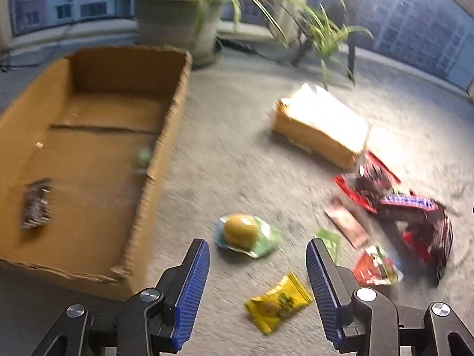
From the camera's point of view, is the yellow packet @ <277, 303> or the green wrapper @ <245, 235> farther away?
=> green wrapper
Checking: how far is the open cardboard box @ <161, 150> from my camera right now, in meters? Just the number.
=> 0.171
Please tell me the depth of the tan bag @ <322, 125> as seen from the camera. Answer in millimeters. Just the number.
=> 284
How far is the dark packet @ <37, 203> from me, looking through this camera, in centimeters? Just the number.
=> 15.9
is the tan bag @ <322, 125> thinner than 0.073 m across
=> No.
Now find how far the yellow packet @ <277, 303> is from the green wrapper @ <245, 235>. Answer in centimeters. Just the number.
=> 5.6
